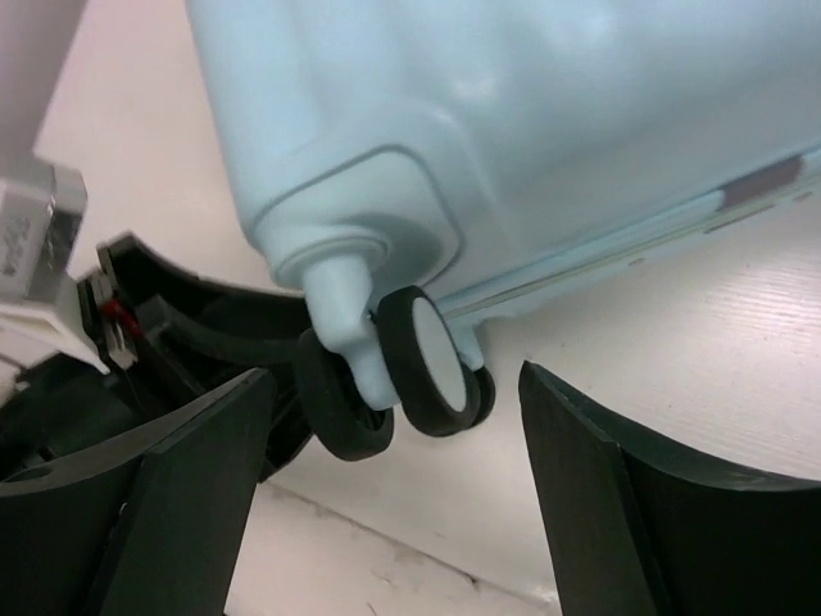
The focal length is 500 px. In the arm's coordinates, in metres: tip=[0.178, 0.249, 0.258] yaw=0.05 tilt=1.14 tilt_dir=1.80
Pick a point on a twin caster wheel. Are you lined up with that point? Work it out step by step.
Twin caster wheel: pixel (430, 365)
Going straight down, the gripper lands at: (419, 381)
Offset right in the picture ≈ 0.003 m
Offset up in the picture ≈ 0.006 m
Picture right, in the arm's axes = (cos(yaw), sin(yaw)) = (cos(0.05), sin(0.05)) = (0.999, 0.050)
Picture up, in the arm's axes = (-sin(yaw), cos(yaw)) = (-0.050, 0.999)
Move = offset right · picture right + offset up · picture up = 0.003 · (0.999, 0.050) + 0.006 · (-0.050, 0.999) = (0.003, 0.006) m
New position = tip + move = (0.178, 0.249) + (0.003, 0.006) = (0.181, 0.255) m
Length of the move = √(0.003² + 0.006²) = 0.007 m
Lined up (within 0.02 m)? 0.007 < 0.02, so yes
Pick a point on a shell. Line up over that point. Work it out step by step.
Shell: pixel (539, 116)
Going straight down, the gripper lands at: (419, 381)
Offset right in the picture ≈ 0.047 m
Offset up in the picture ≈ 0.079 m
Picture right, in the arm's axes = (cos(yaw), sin(yaw)) = (cos(0.05), sin(0.05)) = (0.999, 0.050)
Picture up, in the arm's axes = (-sin(yaw), cos(yaw)) = (-0.050, 0.999)
Move = offset right · picture right + offset up · picture up = 0.047 · (0.999, 0.050) + 0.079 · (-0.050, 0.999) = (0.043, 0.081) m
New position = tip + move = (0.178, 0.249) + (0.043, 0.081) = (0.221, 0.330) m
Length of the move = √(0.043² + 0.081²) = 0.092 m
Lined up already (within 0.02 m)? 0.092 ≥ 0.02, so no
